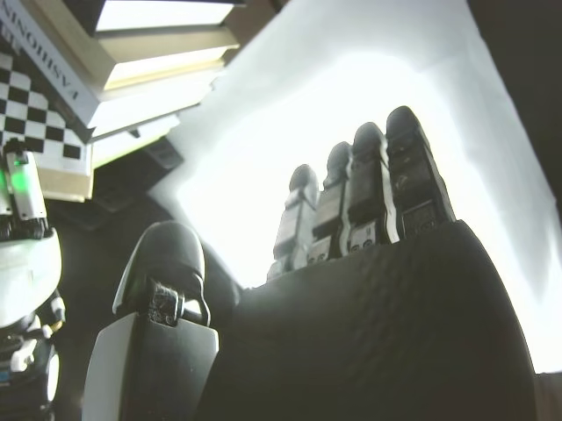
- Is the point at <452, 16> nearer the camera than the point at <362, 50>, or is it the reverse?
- The point at <452, 16>.
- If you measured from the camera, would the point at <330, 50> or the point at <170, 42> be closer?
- The point at <170, 42>.
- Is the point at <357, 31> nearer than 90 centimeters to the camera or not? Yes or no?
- Yes.
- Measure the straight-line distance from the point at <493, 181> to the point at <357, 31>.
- About 28.0 centimeters.
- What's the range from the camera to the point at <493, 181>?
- About 41.5 centimeters.
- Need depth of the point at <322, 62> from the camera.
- About 40.5 centimeters.
